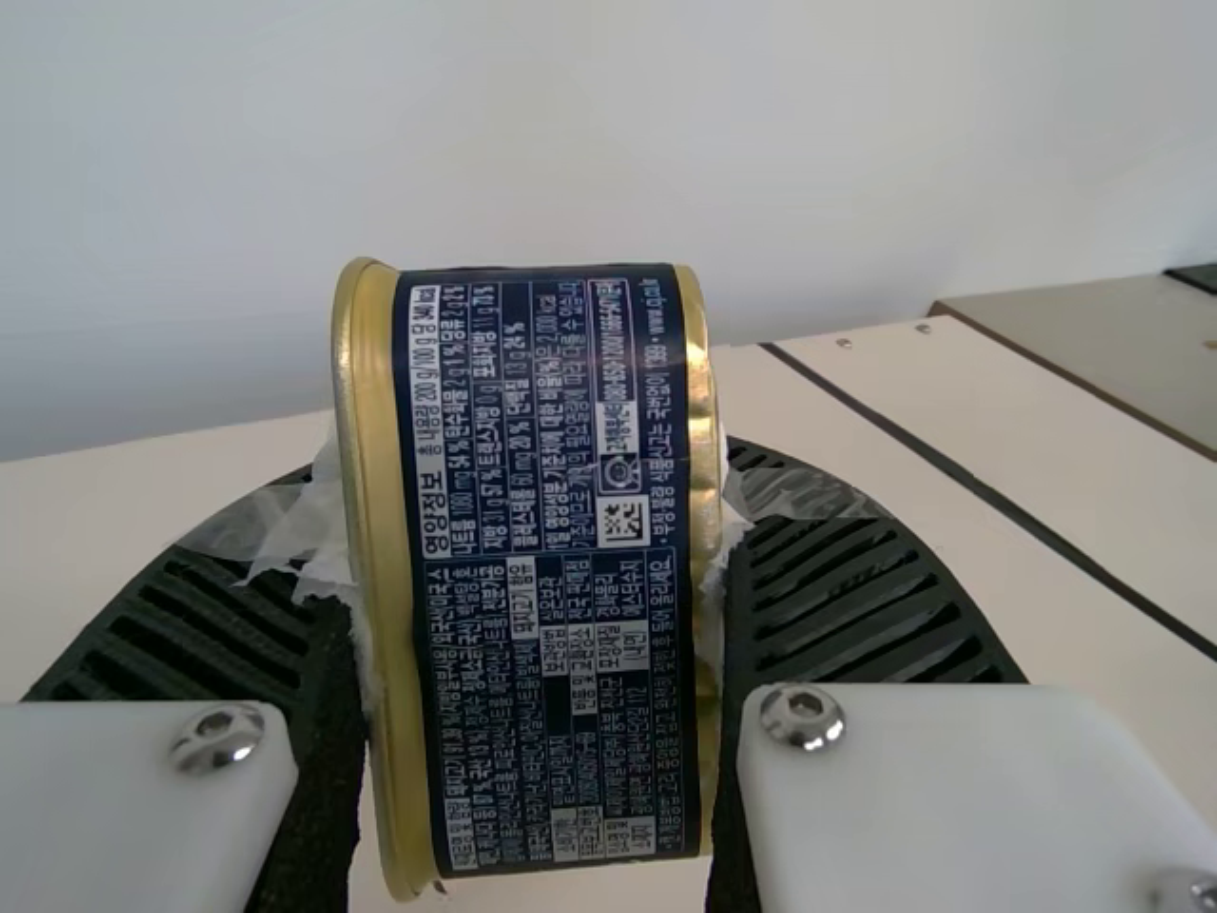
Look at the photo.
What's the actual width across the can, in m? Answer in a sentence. The can has a width of 0.047 metres.
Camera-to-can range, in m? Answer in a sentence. From the viewpoint of this photo, the can is 0.096 metres away.
